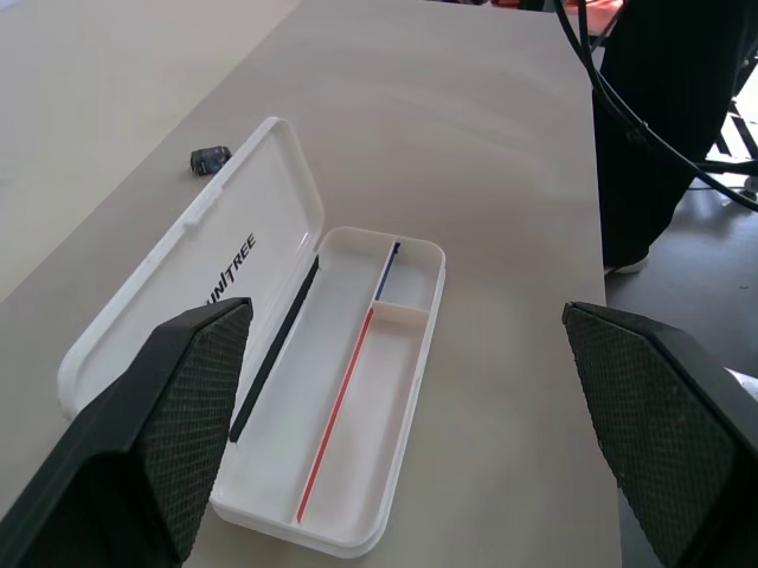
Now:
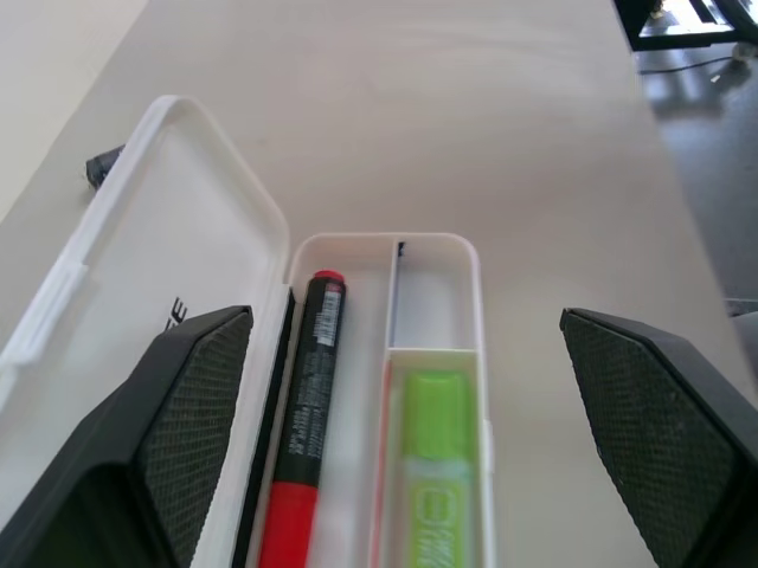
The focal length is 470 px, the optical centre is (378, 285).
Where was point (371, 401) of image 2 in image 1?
[354, 331]
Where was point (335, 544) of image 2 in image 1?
[312, 403]
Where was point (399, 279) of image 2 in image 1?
[391, 264]
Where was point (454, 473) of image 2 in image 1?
[396, 377]
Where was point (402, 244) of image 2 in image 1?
[398, 244]
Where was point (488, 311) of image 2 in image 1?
[444, 294]
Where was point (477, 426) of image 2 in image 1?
[419, 356]
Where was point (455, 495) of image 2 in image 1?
[394, 390]
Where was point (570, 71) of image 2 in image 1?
[548, 158]
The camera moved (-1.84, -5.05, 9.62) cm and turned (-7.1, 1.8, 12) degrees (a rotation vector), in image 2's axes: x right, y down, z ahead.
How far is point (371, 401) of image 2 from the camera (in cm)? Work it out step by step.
Same point in image 1: (354, 331)
Lens distortion: small
Without the rotation = (354, 331) rotated by (7.1, -1.8, -12) degrees = (343, 279)
Shift in y = 279 - 401 = -122 px
Pixels from centre = 279 - 285 = -6 px
Depth = (focal length * move down - pixels from centre * move ahead) / shift = (470 * (-5.05) - (-6) * 9.62) / (-122) = (-2373.5 - (-57.72)) / (-122) = -2315.78 / (-122) = 19.0 cm
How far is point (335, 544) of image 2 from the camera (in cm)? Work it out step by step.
Same point in image 1: (312, 403)
Lens distortion: small
Without the rotation = (312, 403) rotated by (7.1, -1.8, -12) degrees = (318, 356)
Shift in y = 356 - 544 = -188 px
Pixels from centre = 356 - 285 = 71 px
Depth = (focal length * move down - pixels from centre * move ahead) / shift = (470 * (-5.05) - 71 * 9.62) / (-188) = (-2373.5 - 683.02) / (-188) = -3056.52 / (-188) = 16.3 cm
